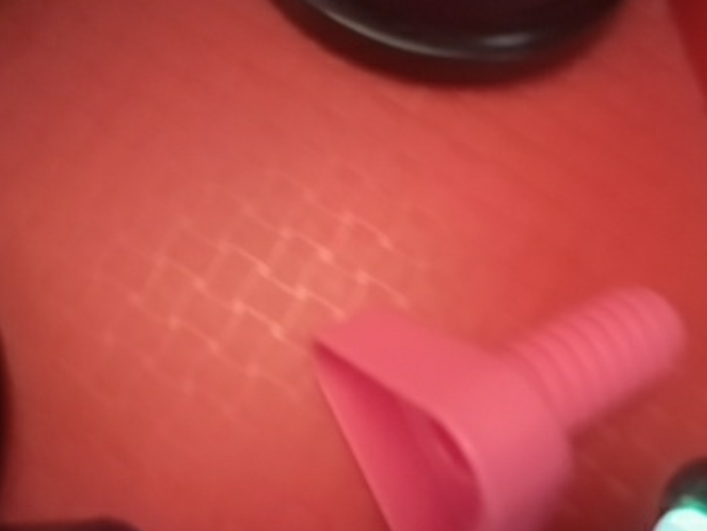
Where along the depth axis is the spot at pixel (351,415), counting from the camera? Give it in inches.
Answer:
4.5 inches
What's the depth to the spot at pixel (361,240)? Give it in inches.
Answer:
5.0 inches
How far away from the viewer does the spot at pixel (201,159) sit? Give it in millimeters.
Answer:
129 millimeters
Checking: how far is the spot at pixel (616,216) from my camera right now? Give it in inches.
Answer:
5.1 inches
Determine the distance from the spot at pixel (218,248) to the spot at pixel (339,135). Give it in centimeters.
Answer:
3.2 centimeters
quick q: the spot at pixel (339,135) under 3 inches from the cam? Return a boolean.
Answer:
False
